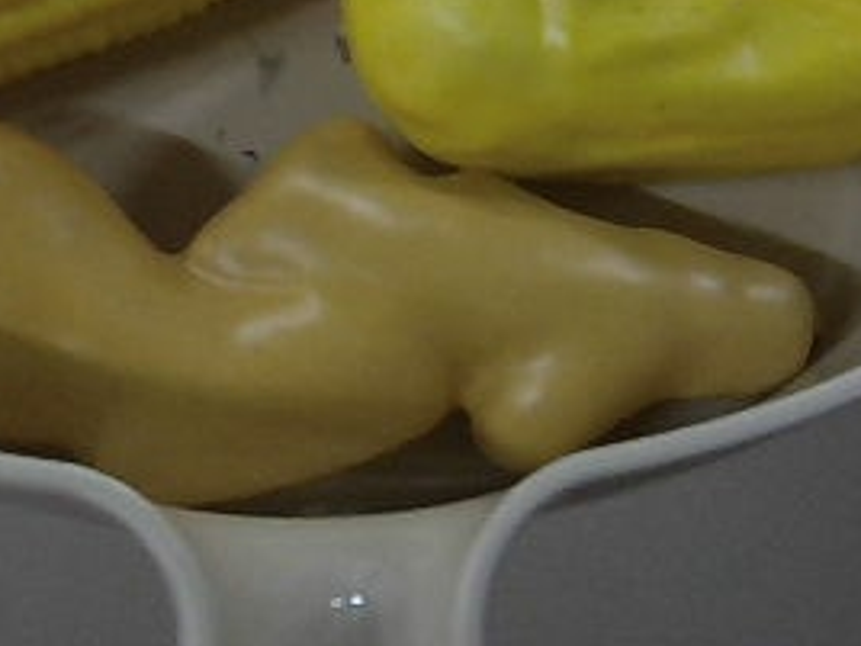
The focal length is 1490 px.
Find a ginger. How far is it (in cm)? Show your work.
Position in the image: (361, 300)
Endpoints: (312, 478), (323, 128)
Size in pixels = √((323 - 312)² + (478 - 128)²) = 350 px
Physical size ≈ 4.5 cm
Depth = focal length · physical size / size in pixels = 1490 · 4.5 / 350 = 19.2 cm
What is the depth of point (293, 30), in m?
0.221
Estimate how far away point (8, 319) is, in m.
0.181
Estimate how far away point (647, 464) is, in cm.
15.7
